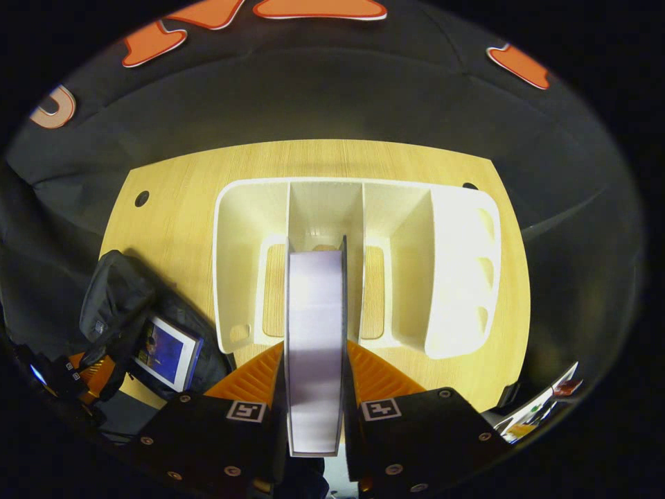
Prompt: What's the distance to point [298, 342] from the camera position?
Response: 112 mm

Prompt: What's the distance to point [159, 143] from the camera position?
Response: 359 mm

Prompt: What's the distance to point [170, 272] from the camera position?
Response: 383 mm

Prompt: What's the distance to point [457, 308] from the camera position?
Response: 222 mm

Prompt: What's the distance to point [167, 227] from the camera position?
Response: 413 mm

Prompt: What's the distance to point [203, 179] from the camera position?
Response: 447 mm

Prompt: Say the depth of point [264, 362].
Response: 107 mm

